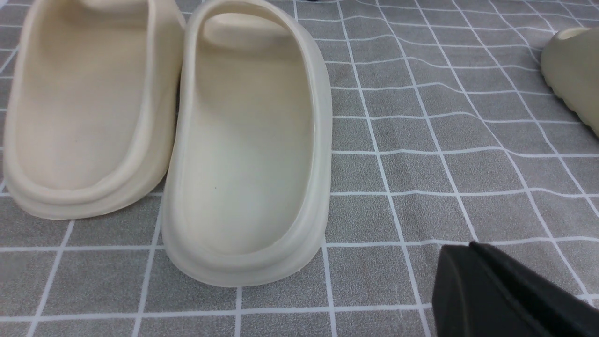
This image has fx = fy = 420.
Input: Say the depth of the spot at pixel (10, 285).
Output: 208 millimetres.
Input: How far into the scene is the spot at pixel (19, 247), counting from the camera?
Output: 223 millimetres.
Input: how far is it the spot at pixel (19, 247) to the spot at pixel (166, 245)
Output: 81 millimetres.
Input: camera distance: the spot at pixel (542, 192) less than the spot at pixel (484, 64)?
Output: Yes.
Input: What's the distance to the spot at pixel (184, 260) from the camera position?
Output: 207 millimetres.
Input: which is nearer, the spot at pixel (201, 71) or the spot at pixel (166, 245)
Output: The spot at pixel (166, 245).
Input: How long would a straight line from the spot at pixel (542, 192) to the spot at pixel (10, 285) be?
Output: 323 millimetres.
